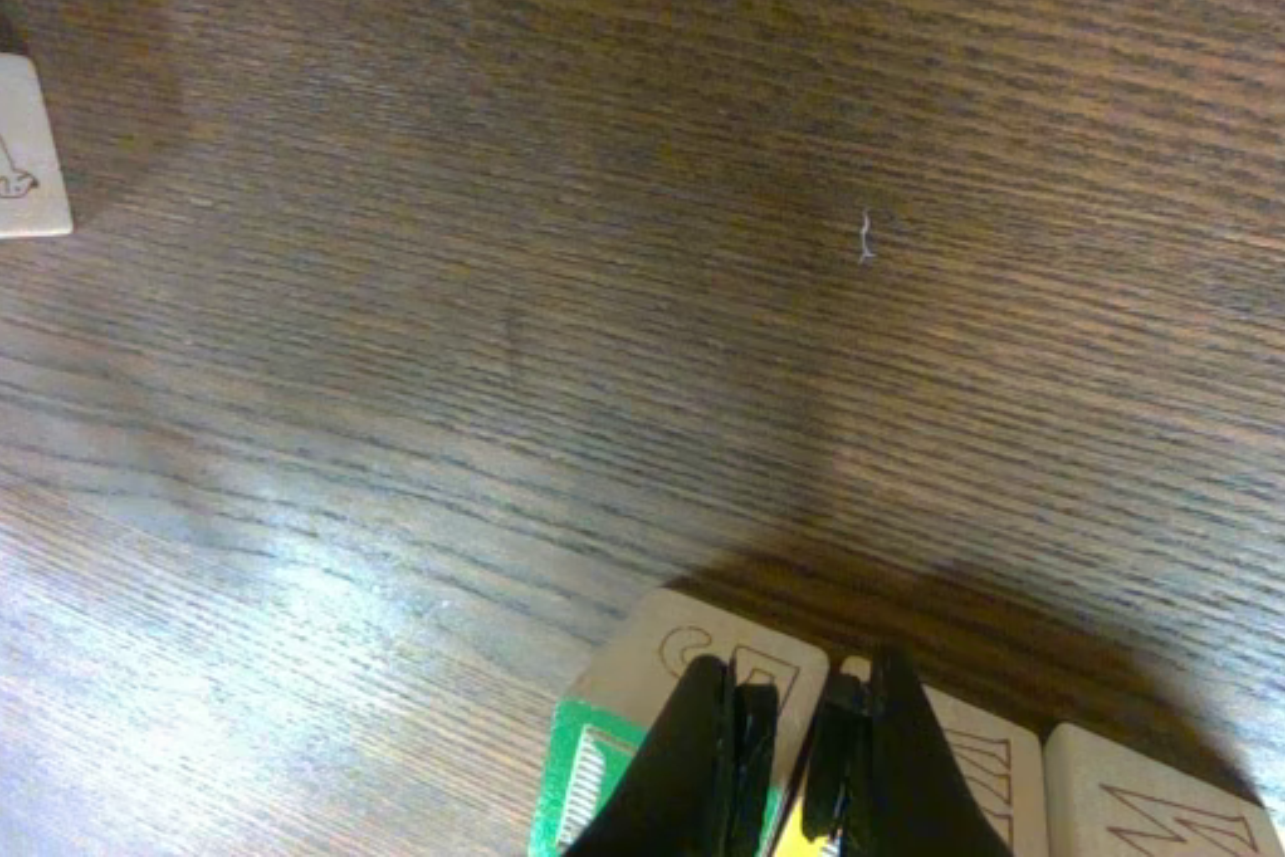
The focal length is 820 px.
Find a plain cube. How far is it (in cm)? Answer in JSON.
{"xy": [3, 139], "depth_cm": 13.6}
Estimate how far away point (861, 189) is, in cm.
10.6
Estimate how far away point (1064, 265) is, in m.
0.101
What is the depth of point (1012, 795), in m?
0.103
